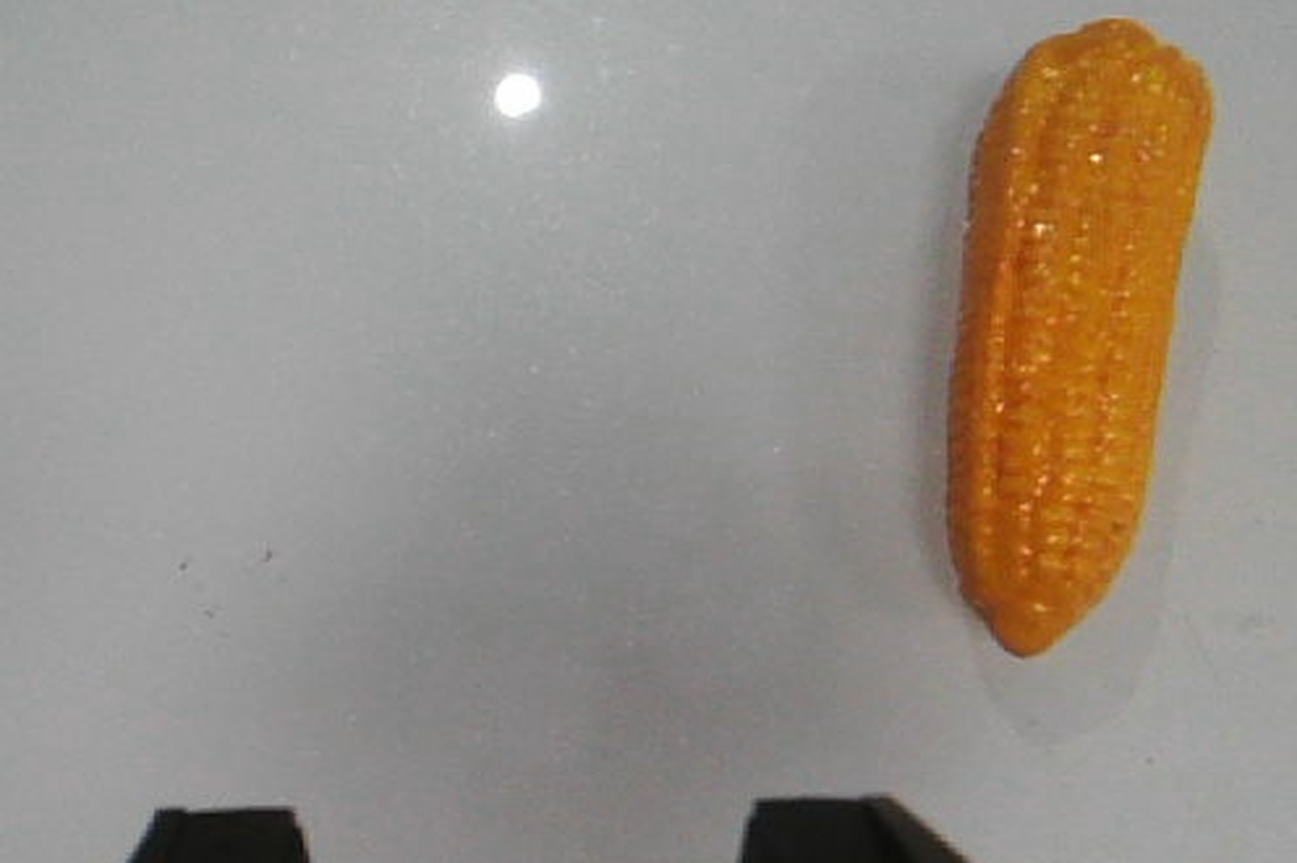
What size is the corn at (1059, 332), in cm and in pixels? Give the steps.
Physical span ≈ 13.3 cm
Endpoints: (1005, 646), (1113, 23)
Apparent span = √((1113 - 1005)² + (646 - 23)²) = 632 px
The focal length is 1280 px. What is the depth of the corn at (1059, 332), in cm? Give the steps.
Depth = focal length × physical span / apparent span = 1280 × 13.3 / 632 = 26.9 cm
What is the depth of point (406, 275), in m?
0.338
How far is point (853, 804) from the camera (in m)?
0.110
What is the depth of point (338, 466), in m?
0.331
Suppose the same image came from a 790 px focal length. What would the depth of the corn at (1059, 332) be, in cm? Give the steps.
Depth = focal length × physical span / apparent span = 790 × 13.3 / 632 = 16.6 cm
